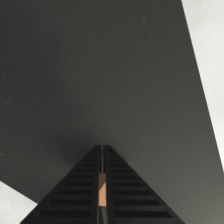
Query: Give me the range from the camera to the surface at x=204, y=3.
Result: 12.3 centimetres or so.
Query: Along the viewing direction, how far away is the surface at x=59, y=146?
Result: I'd estimate 15.5 centimetres.
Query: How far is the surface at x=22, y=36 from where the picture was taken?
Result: Roughly 10.5 centimetres.
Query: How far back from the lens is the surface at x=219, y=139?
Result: The surface at x=219, y=139 sits about 20.1 centimetres away.
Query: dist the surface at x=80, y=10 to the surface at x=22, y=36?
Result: About 4.0 centimetres apart.
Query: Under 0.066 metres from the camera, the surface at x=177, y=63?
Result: no
